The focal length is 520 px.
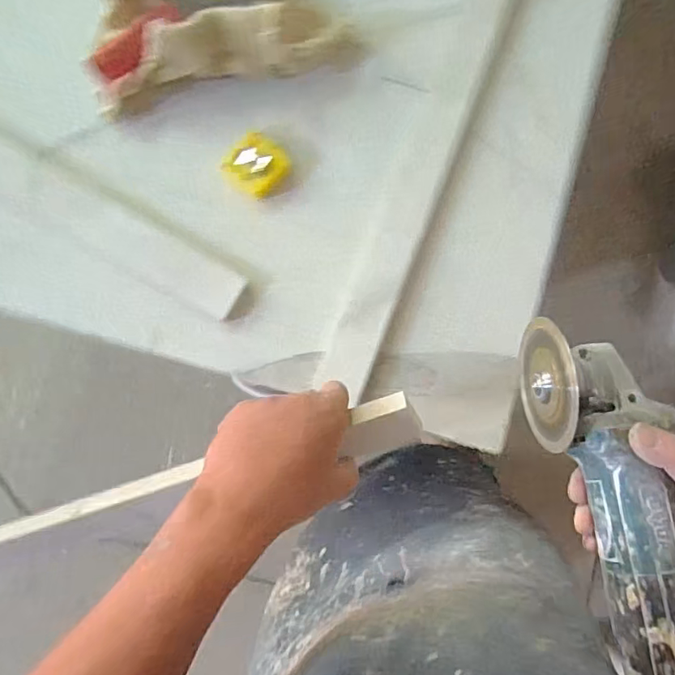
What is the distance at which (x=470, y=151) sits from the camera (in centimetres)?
57.3

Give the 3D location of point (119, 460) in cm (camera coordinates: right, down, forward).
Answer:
(-53.9, 30.9, 131.8)

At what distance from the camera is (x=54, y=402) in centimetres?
129.3

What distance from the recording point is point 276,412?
0.35 metres

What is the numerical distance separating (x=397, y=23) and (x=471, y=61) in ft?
0.31

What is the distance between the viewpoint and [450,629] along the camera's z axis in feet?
1.06

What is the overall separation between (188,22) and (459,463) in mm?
718

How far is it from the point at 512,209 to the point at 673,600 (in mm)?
399

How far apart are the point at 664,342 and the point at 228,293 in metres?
1.24

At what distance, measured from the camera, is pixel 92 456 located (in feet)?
4.30

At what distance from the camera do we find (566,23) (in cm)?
60.0

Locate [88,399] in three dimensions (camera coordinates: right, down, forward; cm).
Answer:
(-60.6, 15.6, 131.1)

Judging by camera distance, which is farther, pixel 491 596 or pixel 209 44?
pixel 209 44

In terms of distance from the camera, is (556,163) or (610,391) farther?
(556,163)

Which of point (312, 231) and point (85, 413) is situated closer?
point (312, 231)

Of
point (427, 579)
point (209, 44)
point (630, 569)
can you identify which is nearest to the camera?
point (630, 569)

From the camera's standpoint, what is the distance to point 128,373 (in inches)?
52.34

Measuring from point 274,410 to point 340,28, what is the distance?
0.46 m

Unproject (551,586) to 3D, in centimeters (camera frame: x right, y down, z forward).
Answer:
(19.7, 22.9, 45.3)

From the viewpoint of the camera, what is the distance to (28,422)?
4.192 ft

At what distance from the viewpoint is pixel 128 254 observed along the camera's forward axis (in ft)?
1.82

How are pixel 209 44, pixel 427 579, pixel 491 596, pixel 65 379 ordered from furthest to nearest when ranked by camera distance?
pixel 65 379 > pixel 209 44 > pixel 427 579 > pixel 491 596

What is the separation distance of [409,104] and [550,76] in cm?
17.2
